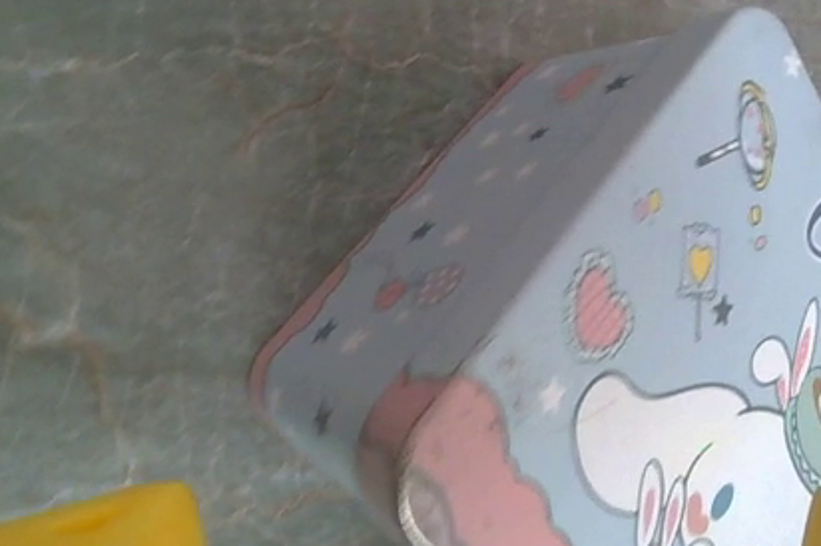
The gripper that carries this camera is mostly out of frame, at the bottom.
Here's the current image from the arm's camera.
(1) Need the left-right offset of the pale-blue tin at (702, 329) wrt the fingertips. I need it in mm. Answer in JSON. Count right as positive.
Solution: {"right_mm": 40}
(2) Tool tip moves 90 millimetres along its heading. Still short of the pale-blue tin at (702, 329) afterwards? Answer in JSON.
Solution: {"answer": false}
